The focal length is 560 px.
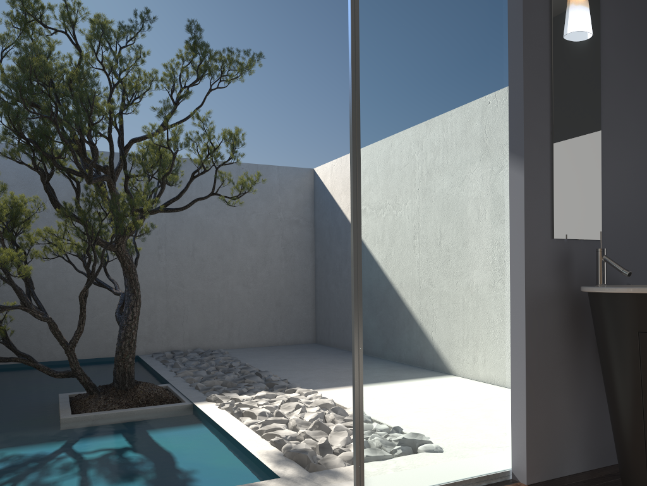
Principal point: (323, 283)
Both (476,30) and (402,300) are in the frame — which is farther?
(476,30)

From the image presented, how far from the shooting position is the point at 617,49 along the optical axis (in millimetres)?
3024

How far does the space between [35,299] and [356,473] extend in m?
3.47

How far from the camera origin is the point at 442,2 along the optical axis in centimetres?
265

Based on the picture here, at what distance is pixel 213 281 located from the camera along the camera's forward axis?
26.7 feet

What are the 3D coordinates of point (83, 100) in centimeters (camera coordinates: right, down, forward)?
(-153, -116, 355)

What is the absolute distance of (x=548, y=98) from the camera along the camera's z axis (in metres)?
2.80

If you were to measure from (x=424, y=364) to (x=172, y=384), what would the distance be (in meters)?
3.55

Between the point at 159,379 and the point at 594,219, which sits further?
the point at 159,379

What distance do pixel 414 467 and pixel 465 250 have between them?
1.06 meters

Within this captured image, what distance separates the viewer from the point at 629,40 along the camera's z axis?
121 inches

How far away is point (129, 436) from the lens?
12.7 feet

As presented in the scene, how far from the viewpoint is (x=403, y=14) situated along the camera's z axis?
2553 millimetres

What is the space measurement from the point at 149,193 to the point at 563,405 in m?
3.87

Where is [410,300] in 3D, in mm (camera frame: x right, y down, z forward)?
(401, 77, 2577)

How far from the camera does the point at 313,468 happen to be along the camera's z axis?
3.01 metres

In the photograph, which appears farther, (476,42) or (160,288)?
(160,288)

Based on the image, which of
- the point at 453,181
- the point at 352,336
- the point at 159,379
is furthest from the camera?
the point at 159,379

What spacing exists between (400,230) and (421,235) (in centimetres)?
12

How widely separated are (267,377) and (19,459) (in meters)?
2.60

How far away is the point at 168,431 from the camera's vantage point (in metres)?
3.99

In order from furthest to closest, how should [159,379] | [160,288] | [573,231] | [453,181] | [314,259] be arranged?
[314,259] > [160,288] > [159,379] > [573,231] > [453,181]

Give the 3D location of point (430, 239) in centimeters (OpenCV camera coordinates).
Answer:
(50, -21, 263)
